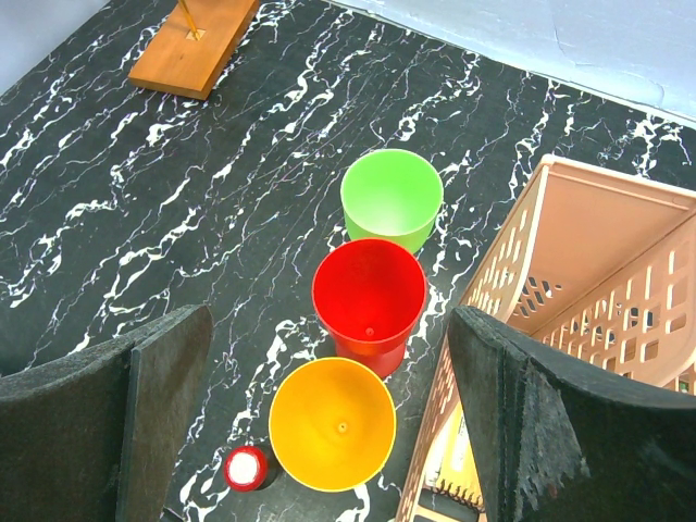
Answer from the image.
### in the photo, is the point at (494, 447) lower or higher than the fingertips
Lower.

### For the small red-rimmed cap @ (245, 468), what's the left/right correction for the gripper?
Left by 7.6 cm.

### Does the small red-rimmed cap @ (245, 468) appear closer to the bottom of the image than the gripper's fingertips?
Yes.

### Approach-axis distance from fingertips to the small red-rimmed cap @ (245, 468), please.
Roughly 1.2 cm.

